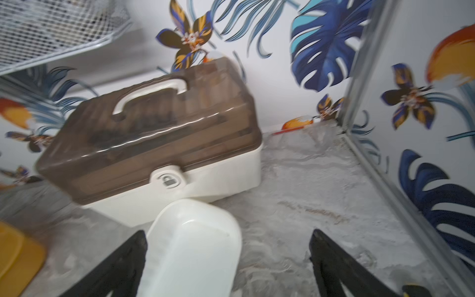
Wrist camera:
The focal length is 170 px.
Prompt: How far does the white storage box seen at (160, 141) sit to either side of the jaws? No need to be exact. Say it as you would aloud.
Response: left ten centimetres

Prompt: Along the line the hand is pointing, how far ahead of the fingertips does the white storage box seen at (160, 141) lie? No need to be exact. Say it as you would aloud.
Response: fourteen centimetres

